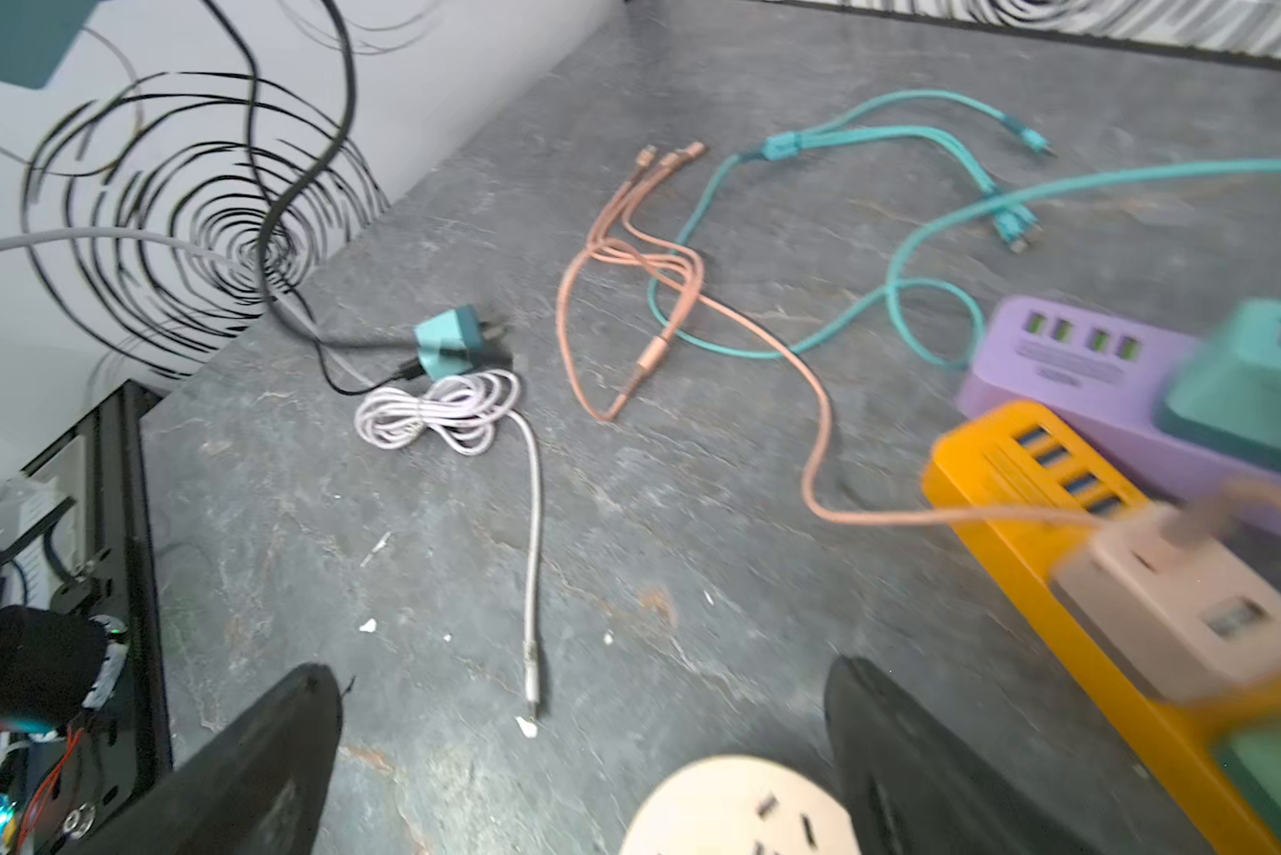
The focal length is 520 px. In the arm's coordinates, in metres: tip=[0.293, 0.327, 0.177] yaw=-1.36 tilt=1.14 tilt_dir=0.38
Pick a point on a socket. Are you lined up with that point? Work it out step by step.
Socket: pixel (740, 809)
Spot straight below the gripper: (709, 748)
Error right in the image: about 0.012 m
Error up in the image: about -0.019 m
Image right, in the arm's axes = (cos(yaw), sin(yaw)) = (cos(-1.36), sin(-1.36)) = (0.209, -0.978)
Image up, in the arm's axes = (-sin(yaw), cos(yaw)) = (0.978, 0.209)
Move = error right * image right + error up * image up = 0.012 * (0.209, -0.978) + (-0.019) * (0.978, 0.209) = (-0.016, -0.016) m
Goal = tip + move = (0.293, 0.327) + (-0.016, -0.016) = (0.277, 0.311) m
Length of the move = sqrt((-0.016)^2 + (-0.016)^2) = 0.023 m
Lined up (within 0.02 m)? 0.023 >= 0.02, so no
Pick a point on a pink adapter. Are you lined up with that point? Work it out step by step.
Pink adapter: pixel (1183, 610)
Spot straight below the gripper: (709, 748)
Error right in the image: about 0.139 m
Error up in the image: about 0.019 m
Image right, in the arm's axes = (cos(yaw), sin(yaw)) = (cos(-1.36), sin(-1.36)) = (0.209, -0.978)
Image up, in the arm's axes = (-sin(yaw), cos(yaw)) = (0.978, 0.209)
Move = error right * image right + error up * image up = 0.139 * (0.209, -0.978) + 0.019 * (0.978, 0.209) = (0.048, -0.132) m
Goal = tip + move = (0.293, 0.327) + (0.048, -0.132) = (0.341, 0.195) m
Length of the move = sqrt(0.048^2 + (-0.132)^2) = 0.140 m
Lined up (within 0.02 m)? 0.140 >= 0.02, so no
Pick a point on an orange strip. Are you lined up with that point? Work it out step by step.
Orange strip: pixel (1022, 472)
Spot straight below the gripper: (709, 748)
Error right in the image: about 0.141 m
Error up in the image: about 0.079 m
Image right, in the arm's axes = (cos(yaw), sin(yaw)) = (cos(-1.36), sin(-1.36)) = (0.209, -0.978)
Image up, in the arm's axes = (-sin(yaw), cos(yaw)) = (0.978, 0.209)
Move = error right * image right + error up * image up = 0.141 * (0.209, -0.978) + 0.079 * (0.978, 0.209) = (0.107, -0.121) m
Goal = tip + move = (0.293, 0.327) + (0.107, -0.121) = (0.400, 0.206) m
Length of the move = sqrt(0.107^2 + (-0.121)^2) = 0.162 m
Lined up (within 0.02 m)? 0.162 >= 0.02, so no
